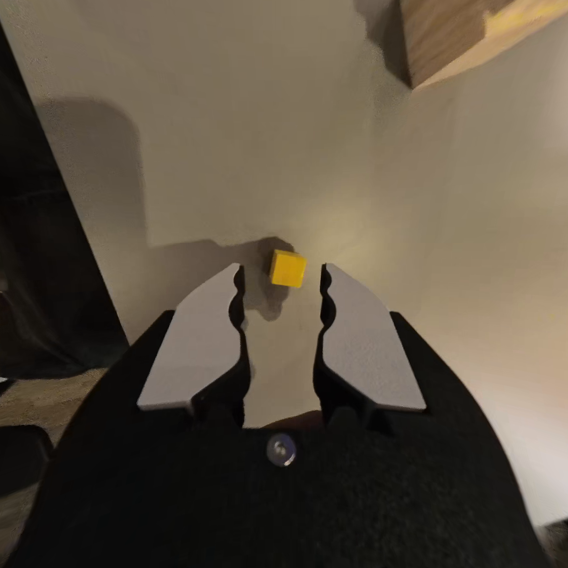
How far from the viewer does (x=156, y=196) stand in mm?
151

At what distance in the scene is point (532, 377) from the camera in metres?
0.250

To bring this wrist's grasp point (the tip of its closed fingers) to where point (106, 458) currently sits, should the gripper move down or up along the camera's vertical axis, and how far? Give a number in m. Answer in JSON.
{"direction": "down", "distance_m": 0.047}

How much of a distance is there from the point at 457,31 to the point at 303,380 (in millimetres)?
238

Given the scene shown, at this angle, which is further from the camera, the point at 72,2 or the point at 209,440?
the point at 72,2

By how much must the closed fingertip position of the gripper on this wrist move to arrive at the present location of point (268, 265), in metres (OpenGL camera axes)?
(-0.011, 0.004, -0.032)

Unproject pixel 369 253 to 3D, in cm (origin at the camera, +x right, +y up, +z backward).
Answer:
(6.6, 2.4, -18.4)

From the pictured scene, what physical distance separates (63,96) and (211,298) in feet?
0.475

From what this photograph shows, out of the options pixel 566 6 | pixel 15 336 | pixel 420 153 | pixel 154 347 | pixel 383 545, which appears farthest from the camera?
pixel 15 336

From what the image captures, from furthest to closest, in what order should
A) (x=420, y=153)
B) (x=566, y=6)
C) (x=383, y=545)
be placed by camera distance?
(x=420, y=153)
(x=566, y=6)
(x=383, y=545)

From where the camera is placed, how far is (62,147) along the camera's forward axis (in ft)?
0.448

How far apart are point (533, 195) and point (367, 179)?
14.1 centimetres

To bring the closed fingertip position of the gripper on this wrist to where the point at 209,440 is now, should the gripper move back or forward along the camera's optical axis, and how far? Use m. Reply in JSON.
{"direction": "back", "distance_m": 0.093}

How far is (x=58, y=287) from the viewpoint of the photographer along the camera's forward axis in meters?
0.266

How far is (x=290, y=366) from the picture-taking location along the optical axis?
0.667 ft

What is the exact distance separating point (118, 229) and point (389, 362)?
0.171 m

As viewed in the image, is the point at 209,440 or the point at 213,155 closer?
the point at 209,440

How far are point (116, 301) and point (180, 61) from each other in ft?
0.501

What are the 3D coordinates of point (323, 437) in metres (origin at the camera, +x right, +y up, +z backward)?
(0.008, -0.033, -0.051)

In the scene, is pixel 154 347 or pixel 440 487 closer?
pixel 440 487

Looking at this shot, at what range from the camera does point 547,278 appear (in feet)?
0.706

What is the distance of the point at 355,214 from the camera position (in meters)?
0.173

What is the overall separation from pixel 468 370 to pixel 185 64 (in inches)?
13.04

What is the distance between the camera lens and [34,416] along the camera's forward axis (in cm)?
96.5

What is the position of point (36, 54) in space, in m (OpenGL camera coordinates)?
(-0.128, 0.119, -0.123)

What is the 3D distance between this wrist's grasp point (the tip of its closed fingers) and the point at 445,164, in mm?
142

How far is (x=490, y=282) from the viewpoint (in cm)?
20.8
